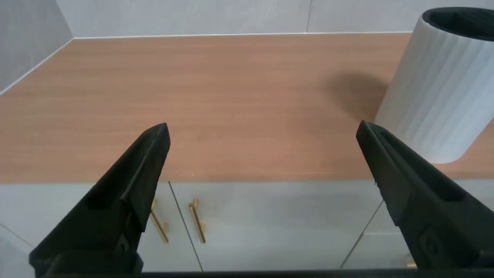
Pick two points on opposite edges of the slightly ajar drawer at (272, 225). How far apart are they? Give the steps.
Real size: about 40.6 cm
Edges: (187, 226), (365, 225)
Size in pixels = sqrt((365 - 187)^2 + (226 - 225)^2) = 178 px
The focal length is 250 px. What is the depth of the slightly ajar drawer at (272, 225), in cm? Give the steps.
Depth = focal length * real size / size in pixels = 250 * 40.6 / 178 = 57.0 cm
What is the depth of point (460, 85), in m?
0.33
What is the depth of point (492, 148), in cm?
45.3
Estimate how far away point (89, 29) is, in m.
0.85
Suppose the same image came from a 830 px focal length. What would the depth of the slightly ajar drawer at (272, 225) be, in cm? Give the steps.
Depth = focal length * real size / size in pixels = 830 * 40.6 / 178 = 189.3 cm
